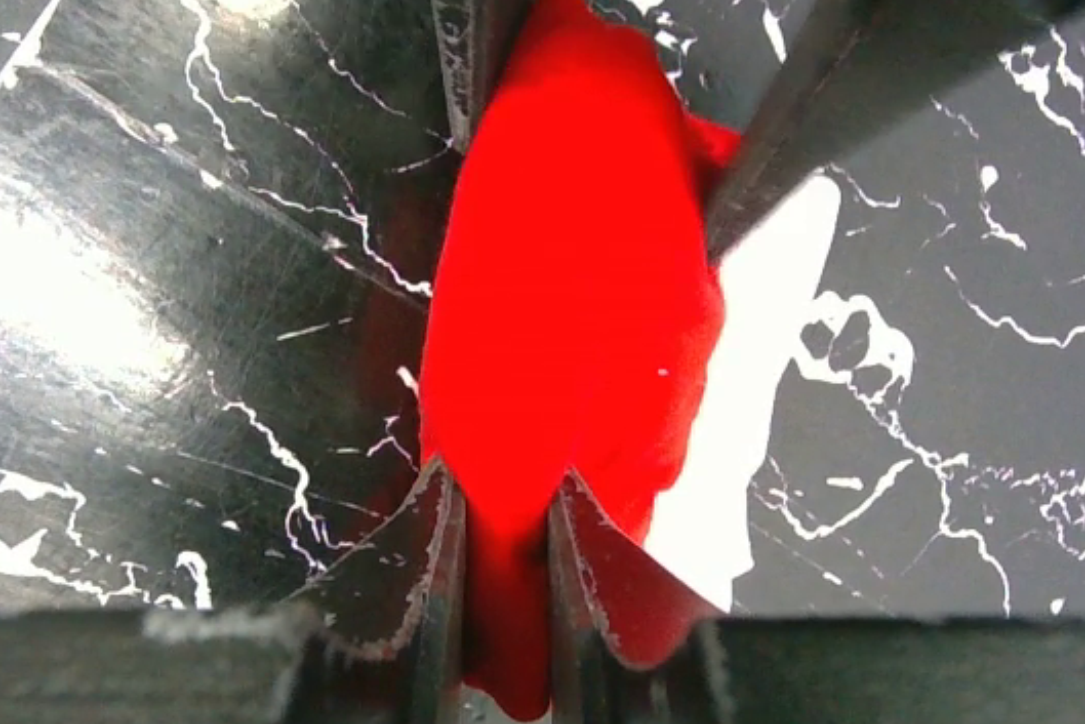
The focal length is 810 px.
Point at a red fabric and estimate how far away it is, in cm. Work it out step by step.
Pixel: (577, 314)
Opposite edges: (491, 694), (638, 33)
Size in pixels = √((638 − 491)² + (694 − 33)²) = 677 px
Actual size ≈ 10.2 cm
Distance from the camera = focal length × actual size ÷ size in pixels = 810 × 10.2 ÷ 677 = 12.2 cm
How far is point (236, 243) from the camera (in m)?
0.152
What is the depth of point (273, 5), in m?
0.151
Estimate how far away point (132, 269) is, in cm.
14.7
